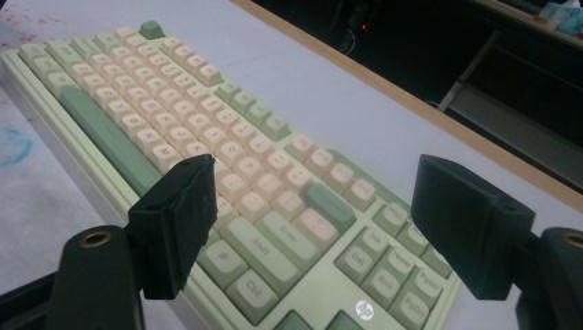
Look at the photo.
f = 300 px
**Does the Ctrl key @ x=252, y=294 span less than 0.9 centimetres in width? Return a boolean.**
false

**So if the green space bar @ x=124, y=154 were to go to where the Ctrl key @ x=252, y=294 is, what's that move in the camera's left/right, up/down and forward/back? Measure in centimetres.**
8.6 centimetres to the right / 7.1 centimetres down / 4.1 centimetres back

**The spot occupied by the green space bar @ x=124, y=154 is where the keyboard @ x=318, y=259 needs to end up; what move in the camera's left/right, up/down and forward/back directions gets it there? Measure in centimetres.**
12.2 centimetres to the left / 6.2 centimetres up / 1.2 centimetres forward

